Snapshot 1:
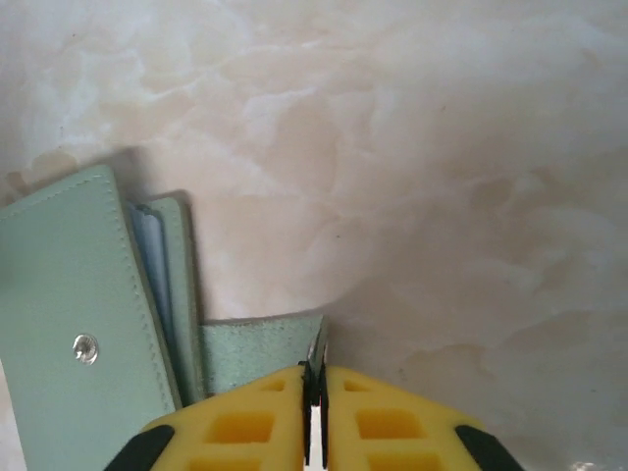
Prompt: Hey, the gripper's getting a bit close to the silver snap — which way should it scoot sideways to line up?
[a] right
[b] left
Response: b

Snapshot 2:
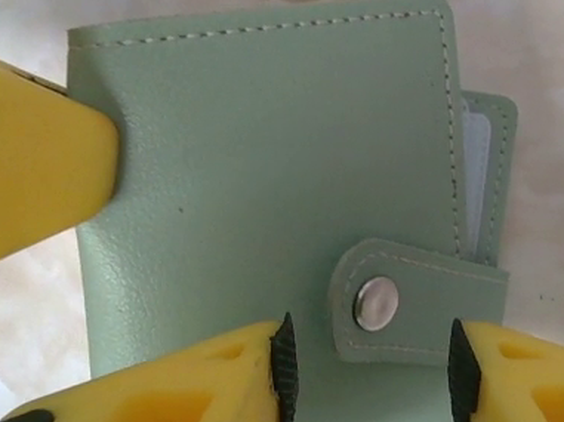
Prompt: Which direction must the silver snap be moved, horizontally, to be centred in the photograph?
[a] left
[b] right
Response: a

